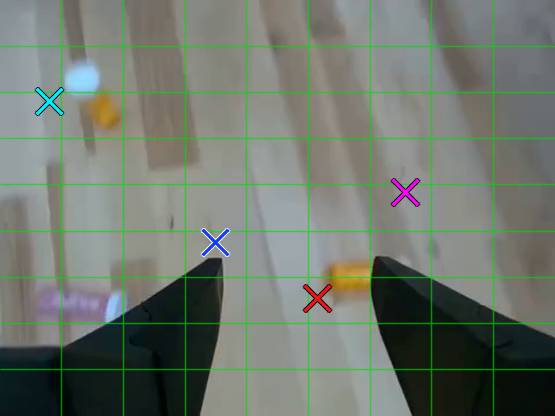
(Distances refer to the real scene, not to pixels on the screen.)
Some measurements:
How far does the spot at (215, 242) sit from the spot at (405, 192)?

7.0in

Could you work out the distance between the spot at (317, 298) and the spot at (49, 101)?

11.9in

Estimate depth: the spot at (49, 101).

13.4in

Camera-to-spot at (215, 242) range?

12.6in

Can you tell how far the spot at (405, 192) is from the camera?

13.8in

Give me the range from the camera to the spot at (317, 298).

12.5in

